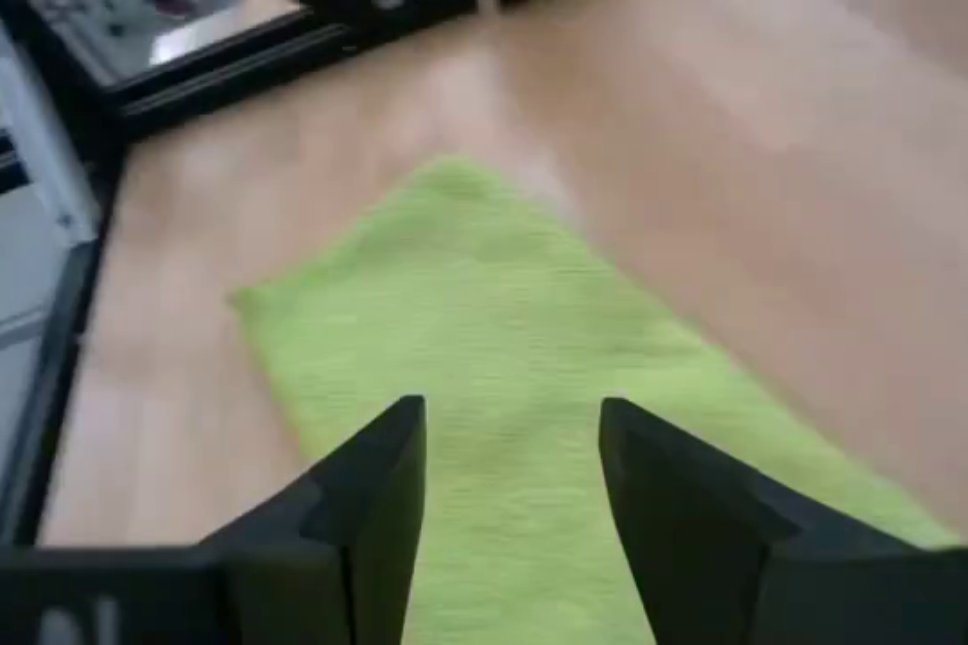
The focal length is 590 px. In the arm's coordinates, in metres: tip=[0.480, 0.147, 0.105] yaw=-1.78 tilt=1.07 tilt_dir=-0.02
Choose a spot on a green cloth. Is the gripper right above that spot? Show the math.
Green cloth: pixel (490, 307)
Going straight down, the gripper lands at: (613, 579)
Gap right in the image ≈ -0.039 m
Gap up in the image ≈ 0.123 m
Image right, in the arm's axes = (cos(yaw), sin(yaw)) = (cos(-1.78), sin(-1.78)) = (-0.208, -0.978)
Image up, in the arm's axes = (-sin(yaw), cos(yaw)) = (0.978, -0.208)
Move = gap right × image right + gap up × image up = -0.039 × (-0.208, -0.978) + 0.123 × (0.978, -0.208) = (0.128, 0.013) m
Target = tip + move = (0.480, 0.147) + (0.128, 0.013) = (0.608, 0.160) m
Distance to move = √(0.128² + 0.013²) = 0.129 m
Lined up (within 0.02 m)? 0.129 ≥ 0.02, so no
